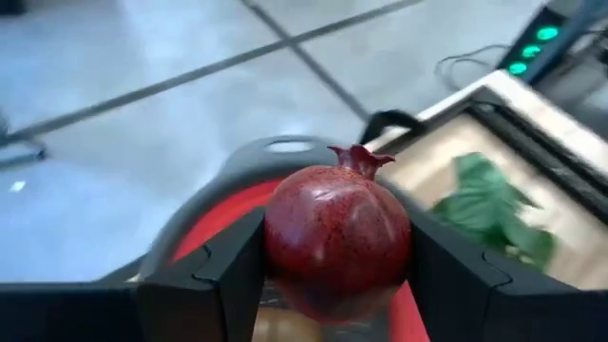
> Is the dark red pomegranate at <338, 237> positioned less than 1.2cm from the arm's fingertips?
no
